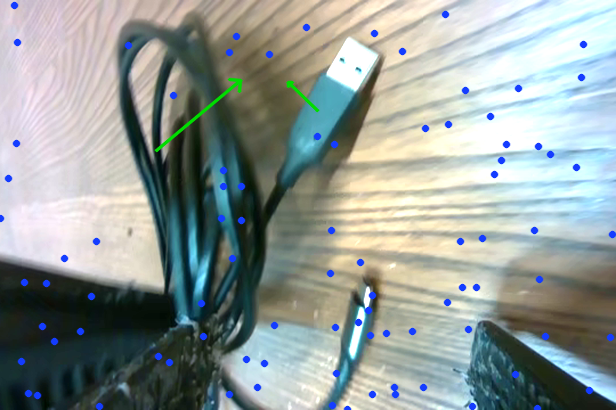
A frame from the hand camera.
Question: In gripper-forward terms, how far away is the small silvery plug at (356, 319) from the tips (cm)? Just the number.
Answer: 3.6

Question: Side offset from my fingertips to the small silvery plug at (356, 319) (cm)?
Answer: 0.3 right

